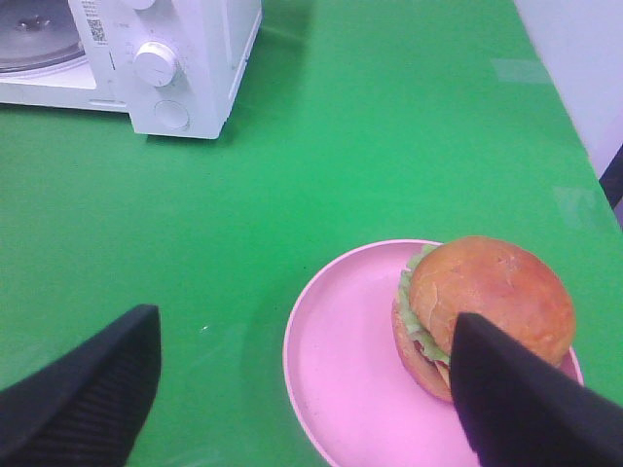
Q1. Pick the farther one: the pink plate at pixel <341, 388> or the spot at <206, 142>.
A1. the spot at <206, 142>

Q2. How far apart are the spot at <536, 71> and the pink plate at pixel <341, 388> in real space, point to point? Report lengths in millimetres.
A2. ~507 mm

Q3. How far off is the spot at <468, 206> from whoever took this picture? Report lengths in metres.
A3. ~0.486 m

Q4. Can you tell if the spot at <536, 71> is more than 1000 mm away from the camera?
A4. no

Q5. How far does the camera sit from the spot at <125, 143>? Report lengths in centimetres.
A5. ~53.5 cm

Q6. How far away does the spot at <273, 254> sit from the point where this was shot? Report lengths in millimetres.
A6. ~442 mm

